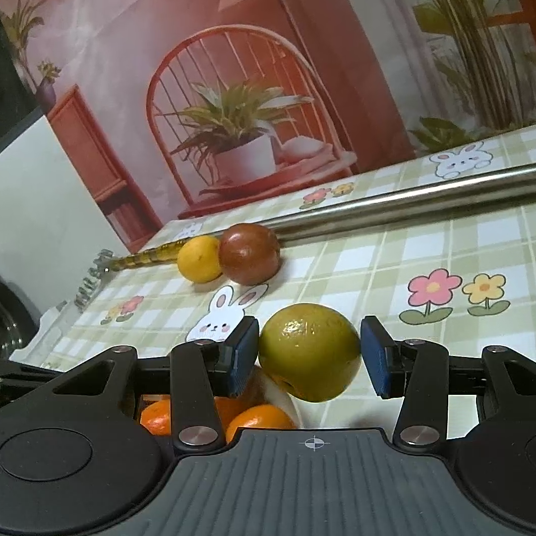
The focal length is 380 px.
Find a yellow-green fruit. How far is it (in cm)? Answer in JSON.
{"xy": [308, 343], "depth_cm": 14.1}
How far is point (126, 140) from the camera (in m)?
0.828
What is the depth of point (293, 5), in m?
0.577
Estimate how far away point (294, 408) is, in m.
0.202
